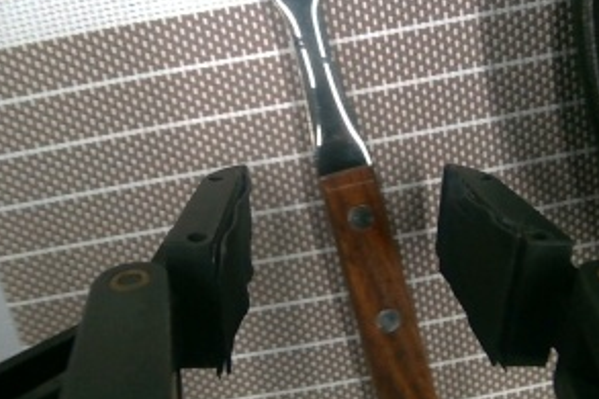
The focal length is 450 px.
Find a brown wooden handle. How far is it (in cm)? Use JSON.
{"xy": [383, 305], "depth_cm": 9.9}
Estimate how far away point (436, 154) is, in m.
0.113
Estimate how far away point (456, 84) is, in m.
0.110
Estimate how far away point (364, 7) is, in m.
0.106
